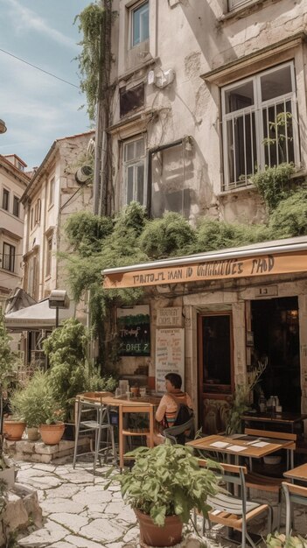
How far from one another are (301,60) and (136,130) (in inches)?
161

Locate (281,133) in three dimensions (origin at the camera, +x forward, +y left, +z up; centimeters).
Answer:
(798, -221, 243)

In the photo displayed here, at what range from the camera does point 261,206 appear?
7984 mm

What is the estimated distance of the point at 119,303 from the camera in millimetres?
9984

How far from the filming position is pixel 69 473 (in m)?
7.12

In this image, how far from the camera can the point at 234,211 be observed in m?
8.38

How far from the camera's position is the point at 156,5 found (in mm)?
10438

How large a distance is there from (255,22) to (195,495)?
8.16 meters

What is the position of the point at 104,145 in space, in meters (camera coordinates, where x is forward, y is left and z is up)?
(11.23, 1.19, 3.12)

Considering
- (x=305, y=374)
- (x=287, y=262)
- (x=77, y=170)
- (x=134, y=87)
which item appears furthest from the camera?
(x=77, y=170)

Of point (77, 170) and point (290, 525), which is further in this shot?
point (77, 170)

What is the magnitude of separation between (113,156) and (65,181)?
5.48 m

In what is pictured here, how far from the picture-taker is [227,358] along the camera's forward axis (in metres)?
8.49

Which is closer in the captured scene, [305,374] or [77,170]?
[305,374]

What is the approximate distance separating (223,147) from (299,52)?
2.02 metres

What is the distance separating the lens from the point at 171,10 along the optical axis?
10062 millimetres

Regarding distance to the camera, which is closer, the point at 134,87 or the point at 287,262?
the point at 287,262

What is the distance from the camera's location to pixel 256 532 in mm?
4824

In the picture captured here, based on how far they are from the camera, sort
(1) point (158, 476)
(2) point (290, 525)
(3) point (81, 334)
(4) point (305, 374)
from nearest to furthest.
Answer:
1. (1) point (158, 476)
2. (2) point (290, 525)
3. (4) point (305, 374)
4. (3) point (81, 334)

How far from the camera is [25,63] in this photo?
34.7 ft

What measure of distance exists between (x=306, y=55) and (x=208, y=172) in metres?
2.55

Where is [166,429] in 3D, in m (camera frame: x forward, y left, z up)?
(5.88, -0.17, -1.98)

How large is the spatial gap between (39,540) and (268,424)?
359 cm
